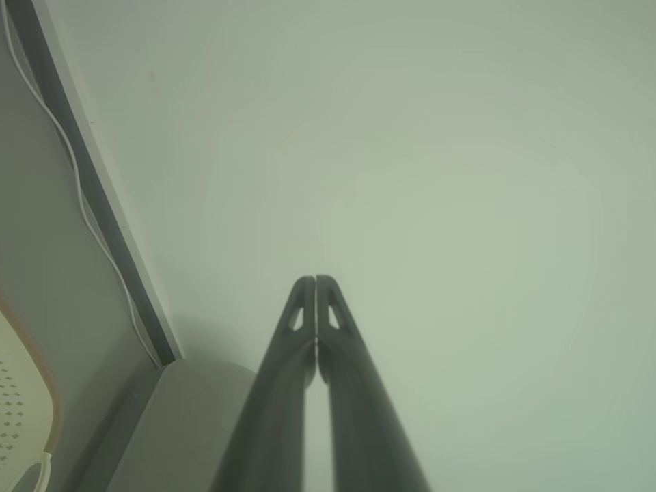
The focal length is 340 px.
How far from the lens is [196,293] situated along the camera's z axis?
0.79 metres

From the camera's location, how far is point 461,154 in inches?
23.68

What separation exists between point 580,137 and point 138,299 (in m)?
0.97

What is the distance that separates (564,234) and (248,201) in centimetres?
63.2

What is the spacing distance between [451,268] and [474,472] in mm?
854

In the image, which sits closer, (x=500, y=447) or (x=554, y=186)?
(x=554, y=186)

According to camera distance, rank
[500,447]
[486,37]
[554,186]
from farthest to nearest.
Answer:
[500,447]
[554,186]
[486,37]

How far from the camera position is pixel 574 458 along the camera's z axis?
1011 millimetres

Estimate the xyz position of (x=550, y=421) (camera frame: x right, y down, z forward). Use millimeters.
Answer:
(646, 508, 931)

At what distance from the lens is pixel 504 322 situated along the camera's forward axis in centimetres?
77.7

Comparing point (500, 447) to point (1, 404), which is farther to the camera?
point (500, 447)

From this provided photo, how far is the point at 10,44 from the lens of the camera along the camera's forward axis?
1.662ft

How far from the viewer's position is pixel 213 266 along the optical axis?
75.1 cm

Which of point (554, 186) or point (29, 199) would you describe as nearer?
point (29, 199)

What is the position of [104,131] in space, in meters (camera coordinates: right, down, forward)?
(-0.416, -0.214, 0.613)

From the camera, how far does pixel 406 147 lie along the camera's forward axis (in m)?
0.60

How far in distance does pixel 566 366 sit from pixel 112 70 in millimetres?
1176

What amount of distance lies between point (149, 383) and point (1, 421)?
33.6 centimetres

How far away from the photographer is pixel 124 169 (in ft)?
2.13

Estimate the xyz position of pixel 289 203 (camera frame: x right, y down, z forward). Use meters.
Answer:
(-0.075, -0.083, 0.668)

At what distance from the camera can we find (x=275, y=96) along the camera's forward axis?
1.877 ft

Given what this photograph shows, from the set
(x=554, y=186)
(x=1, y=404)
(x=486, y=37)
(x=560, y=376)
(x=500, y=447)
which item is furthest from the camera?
(x=500, y=447)

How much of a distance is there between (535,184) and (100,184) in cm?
83.5
